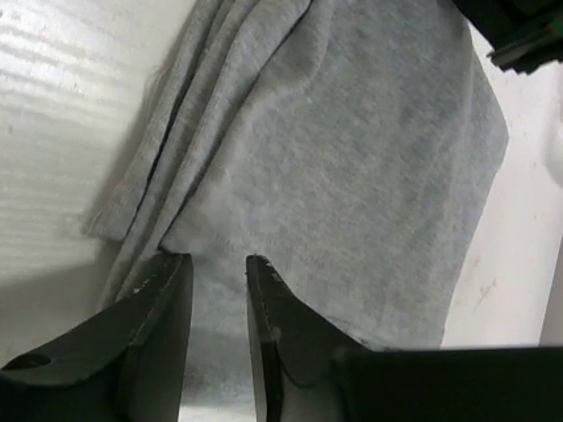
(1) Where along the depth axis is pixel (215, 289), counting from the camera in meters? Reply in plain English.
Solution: 0.166 metres or so.
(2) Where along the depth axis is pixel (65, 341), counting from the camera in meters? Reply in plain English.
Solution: 0.083 metres or so.
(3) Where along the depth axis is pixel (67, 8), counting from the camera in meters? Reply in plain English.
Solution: 0.120 metres or so.
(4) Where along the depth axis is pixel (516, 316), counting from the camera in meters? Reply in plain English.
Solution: 0.573 metres or so.
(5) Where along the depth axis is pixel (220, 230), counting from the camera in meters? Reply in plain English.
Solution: 0.159 metres or so.
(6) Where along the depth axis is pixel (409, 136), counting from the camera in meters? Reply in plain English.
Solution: 0.218 metres or so.
